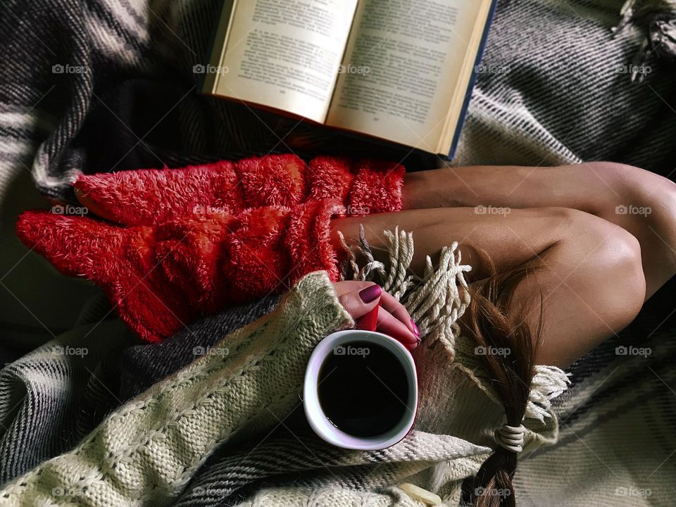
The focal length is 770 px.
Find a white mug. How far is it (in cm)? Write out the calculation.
Position in the image: (314, 391)
Opposite edges: (346, 331), (369, 449)
Size in pixels = sqrt((369 - 346)^2 + (449 - 331)^2) = 120 px
True size: about 8.8 cm
Depth = focal length * true size / size in pixels = 770 * 8.8 / 120 = 56.5 cm
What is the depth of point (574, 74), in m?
0.760
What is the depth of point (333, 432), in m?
0.568
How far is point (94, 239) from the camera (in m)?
0.656
